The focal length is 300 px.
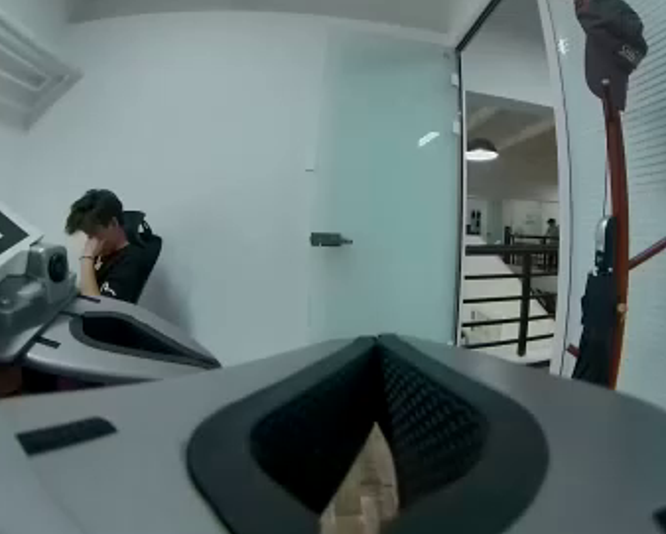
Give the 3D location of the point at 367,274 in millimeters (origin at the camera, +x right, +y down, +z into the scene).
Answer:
(187, 46, 1642)

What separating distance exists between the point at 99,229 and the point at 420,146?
5.403 feet

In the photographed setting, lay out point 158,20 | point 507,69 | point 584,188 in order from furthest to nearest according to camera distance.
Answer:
point 507,69 > point 158,20 > point 584,188

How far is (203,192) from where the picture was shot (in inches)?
62.46

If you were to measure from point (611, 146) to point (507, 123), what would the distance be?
283.7 cm

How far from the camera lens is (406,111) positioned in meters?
1.529

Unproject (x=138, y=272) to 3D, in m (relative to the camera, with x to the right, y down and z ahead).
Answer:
(-0.838, 0.056, 1.221)

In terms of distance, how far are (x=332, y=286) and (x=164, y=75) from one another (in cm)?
163.4

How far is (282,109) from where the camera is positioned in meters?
1.537

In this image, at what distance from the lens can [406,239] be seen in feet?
5.333

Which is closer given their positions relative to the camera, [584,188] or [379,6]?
[584,188]

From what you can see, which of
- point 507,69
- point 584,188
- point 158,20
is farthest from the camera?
point 507,69

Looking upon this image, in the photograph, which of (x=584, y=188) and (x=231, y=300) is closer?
(x=584, y=188)

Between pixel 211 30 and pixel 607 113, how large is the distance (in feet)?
6.887

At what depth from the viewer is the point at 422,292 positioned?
65.84 inches

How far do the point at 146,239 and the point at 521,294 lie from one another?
245.3 cm

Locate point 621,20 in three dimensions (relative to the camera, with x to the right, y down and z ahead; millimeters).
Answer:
(513, -411, 258)

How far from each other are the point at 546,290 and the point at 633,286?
6.396ft

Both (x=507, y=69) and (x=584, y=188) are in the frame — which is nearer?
(x=584, y=188)

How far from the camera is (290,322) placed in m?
1.683

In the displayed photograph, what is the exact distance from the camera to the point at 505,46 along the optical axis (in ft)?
5.440

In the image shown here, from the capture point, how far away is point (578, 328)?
0.746 metres

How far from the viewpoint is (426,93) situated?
151.9cm
